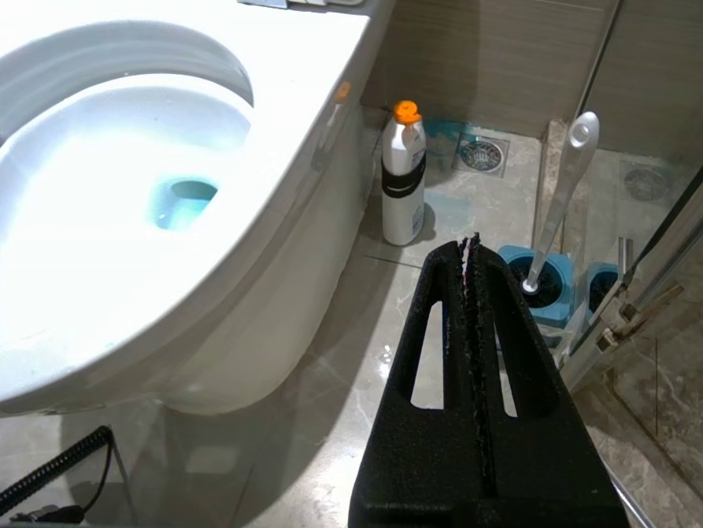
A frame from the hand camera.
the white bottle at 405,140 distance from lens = 68.4 cm
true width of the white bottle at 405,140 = 6.0 cm
